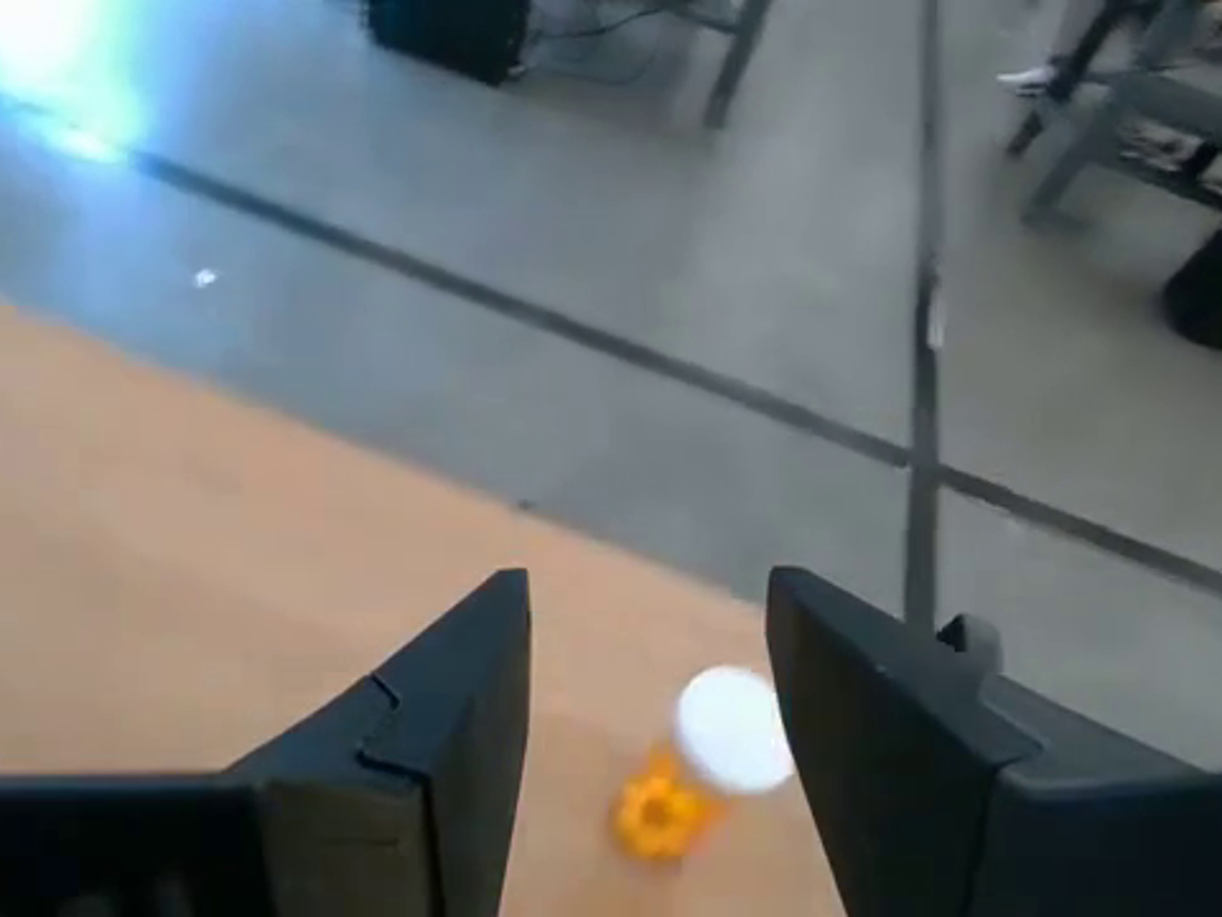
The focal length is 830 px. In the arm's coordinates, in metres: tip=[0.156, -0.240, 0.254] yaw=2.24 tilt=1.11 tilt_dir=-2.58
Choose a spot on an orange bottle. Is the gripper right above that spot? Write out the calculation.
Orange bottle: pixel (686, 765)
Spot straight below the gripper: (515, 879)
Gap right in the picture ≈ 0.025 m
Gap up in the picture ≈ 0.008 m
Picture right, in the arm's axes = (cos(yaw), sin(yaw)) = (cos(2.24), sin(2.24)) = (-0.620, 0.784)
Picture up, in the arm's axes = (-sin(yaw), cos(yaw)) = (-0.784, -0.620)
Move = gap right * picture right + gap up * picture up = 0.025 * (-0.620, 0.784) + 0.008 * (-0.784, -0.620) = (-0.022, 0.015) m
New position = tip + move = (0.156, -0.240) + (-0.022, 0.015) = (0.134, -0.225) m
Distance to move = sqrt((-0.022)^2 + 0.015^2) = 0.027 m
Lined up (within 0.02 m)? 0.027 >= 0.02, so no
